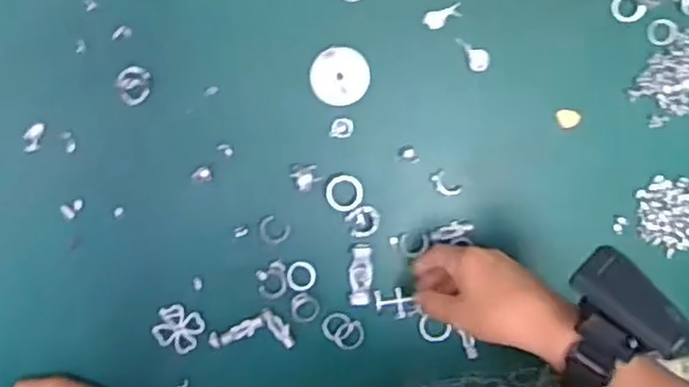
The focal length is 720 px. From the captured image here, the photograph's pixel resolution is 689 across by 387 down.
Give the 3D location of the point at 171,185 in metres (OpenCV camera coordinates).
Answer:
(-0.131, -0.006, 0.543)

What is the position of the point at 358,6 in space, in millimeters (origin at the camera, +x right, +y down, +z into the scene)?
(11, -141, 541)

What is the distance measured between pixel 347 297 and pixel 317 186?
0.291 ft

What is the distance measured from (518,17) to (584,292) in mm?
236

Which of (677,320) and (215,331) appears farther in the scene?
(215,331)

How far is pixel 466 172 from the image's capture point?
0.56m

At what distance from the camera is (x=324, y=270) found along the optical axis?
0.55 metres

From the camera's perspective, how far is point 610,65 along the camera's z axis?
0.56 meters

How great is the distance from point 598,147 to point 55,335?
444mm

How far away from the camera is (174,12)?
534mm

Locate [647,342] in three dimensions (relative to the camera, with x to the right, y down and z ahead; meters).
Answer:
(0.165, 0.081, 0.391)

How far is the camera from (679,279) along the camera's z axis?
22.78 inches

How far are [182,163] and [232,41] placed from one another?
9.9cm

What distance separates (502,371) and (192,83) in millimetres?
330

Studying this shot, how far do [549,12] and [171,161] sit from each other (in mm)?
312

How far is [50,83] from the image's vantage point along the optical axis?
0.53 metres

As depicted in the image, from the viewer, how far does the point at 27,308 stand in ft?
1.79

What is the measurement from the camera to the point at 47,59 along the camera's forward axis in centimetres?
52.7

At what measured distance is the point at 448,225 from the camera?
0.56 m

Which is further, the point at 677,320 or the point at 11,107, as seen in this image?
the point at 11,107
